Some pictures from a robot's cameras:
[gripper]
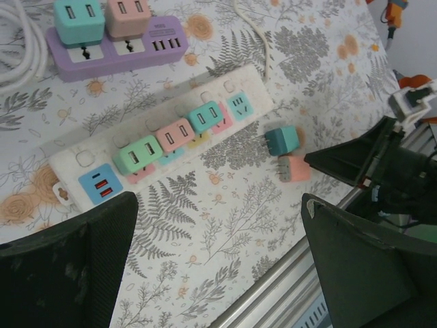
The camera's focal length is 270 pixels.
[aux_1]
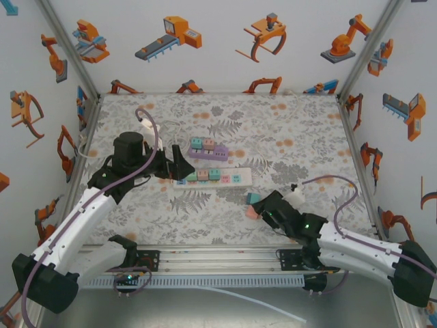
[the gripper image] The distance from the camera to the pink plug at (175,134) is 11.0in.
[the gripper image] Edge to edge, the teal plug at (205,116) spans 1.0in.
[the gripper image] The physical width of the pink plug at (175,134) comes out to 1.0in.
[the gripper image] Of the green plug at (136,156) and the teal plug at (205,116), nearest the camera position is the green plug.
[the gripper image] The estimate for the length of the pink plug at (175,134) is 1.5in.
